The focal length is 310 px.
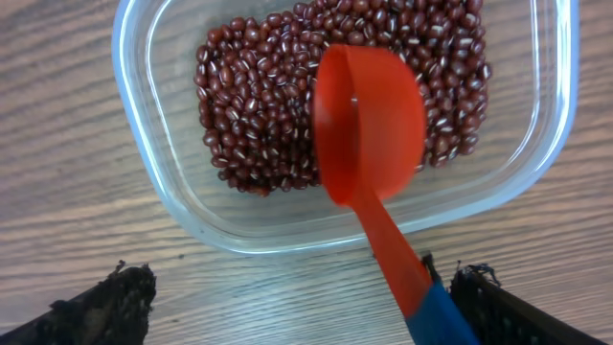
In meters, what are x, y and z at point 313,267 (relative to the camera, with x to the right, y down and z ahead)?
(0.007, 0.065, 0.209)

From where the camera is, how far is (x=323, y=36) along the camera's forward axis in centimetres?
14.9

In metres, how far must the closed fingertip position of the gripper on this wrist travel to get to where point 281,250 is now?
0.029

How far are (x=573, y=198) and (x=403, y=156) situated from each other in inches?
6.43

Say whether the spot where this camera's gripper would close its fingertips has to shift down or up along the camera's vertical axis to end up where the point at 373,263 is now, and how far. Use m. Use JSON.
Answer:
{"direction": "down", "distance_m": 0.027}

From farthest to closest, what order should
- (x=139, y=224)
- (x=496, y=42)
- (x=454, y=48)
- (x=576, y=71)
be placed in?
(x=139, y=224) → (x=496, y=42) → (x=454, y=48) → (x=576, y=71)

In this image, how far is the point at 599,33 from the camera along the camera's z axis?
176 mm

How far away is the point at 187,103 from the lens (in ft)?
0.591

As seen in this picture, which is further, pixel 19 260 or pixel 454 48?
pixel 19 260

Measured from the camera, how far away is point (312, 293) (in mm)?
213

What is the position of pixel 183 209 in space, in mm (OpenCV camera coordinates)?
(-46, 15, 118)

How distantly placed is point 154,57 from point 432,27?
0.478 feet

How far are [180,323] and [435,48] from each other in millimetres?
232

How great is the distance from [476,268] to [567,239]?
63 millimetres

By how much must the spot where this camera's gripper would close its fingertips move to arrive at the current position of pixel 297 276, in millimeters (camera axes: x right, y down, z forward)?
(-4, 36, 115)

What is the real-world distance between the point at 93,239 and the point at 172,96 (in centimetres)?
10.8

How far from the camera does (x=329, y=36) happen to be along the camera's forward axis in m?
0.149

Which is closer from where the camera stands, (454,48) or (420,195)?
(454,48)

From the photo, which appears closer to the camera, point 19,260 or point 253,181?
point 253,181

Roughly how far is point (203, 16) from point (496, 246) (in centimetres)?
23.2

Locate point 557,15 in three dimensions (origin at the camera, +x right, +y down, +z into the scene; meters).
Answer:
(0.088, -0.054, 0.107)

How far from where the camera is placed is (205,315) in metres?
0.216

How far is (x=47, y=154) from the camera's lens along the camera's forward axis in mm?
186

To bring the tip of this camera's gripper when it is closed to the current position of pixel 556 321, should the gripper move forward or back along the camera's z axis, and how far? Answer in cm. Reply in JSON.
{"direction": "back", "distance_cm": 3.1}

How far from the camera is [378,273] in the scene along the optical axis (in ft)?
0.691

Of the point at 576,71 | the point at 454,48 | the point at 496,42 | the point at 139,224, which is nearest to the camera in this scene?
the point at 576,71

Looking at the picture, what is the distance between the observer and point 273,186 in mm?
160
